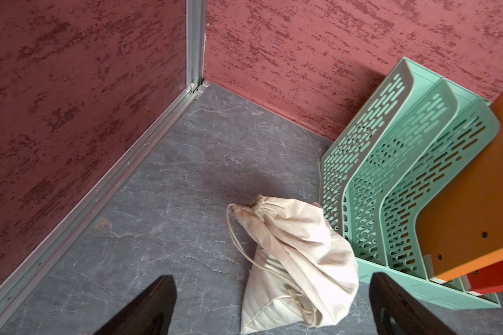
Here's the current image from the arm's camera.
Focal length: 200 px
Is 0.5 m more than the distance from the fingertips to the orange folder @ [497, 214]?
Yes
Is 0.1 m more than the distance from the fingertips to the bag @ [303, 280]?
No
